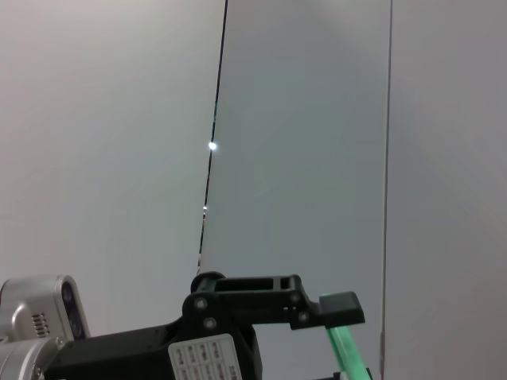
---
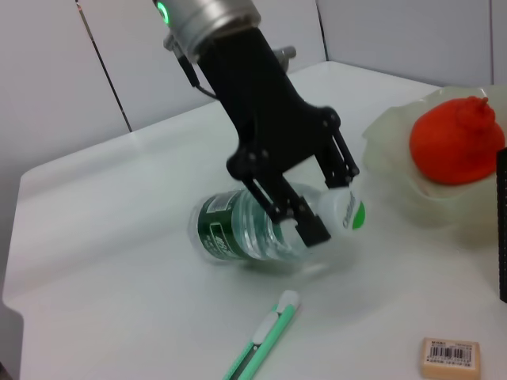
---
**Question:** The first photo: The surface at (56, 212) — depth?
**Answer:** The camera is 75.4 cm from the surface at (56, 212).

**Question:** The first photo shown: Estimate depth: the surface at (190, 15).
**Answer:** That's 95.2 cm.

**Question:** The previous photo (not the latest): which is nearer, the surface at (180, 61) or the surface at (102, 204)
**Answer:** The surface at (102, 204) is nearer the lens.

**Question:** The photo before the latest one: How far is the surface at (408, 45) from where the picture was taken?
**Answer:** It's 63.0 cm away.

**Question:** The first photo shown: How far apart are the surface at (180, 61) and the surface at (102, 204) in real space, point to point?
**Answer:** Just about 31.8 cm.

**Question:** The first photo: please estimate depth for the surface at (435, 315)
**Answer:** That's 52.7 cm.

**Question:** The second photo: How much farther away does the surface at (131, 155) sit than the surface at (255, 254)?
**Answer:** The surface at (131, 155) is 38.4 cm farther back.

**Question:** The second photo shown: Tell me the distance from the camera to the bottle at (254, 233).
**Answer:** Close to 35.9 cm.

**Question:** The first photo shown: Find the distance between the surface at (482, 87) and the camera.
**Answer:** The depth is 54.2 cm.

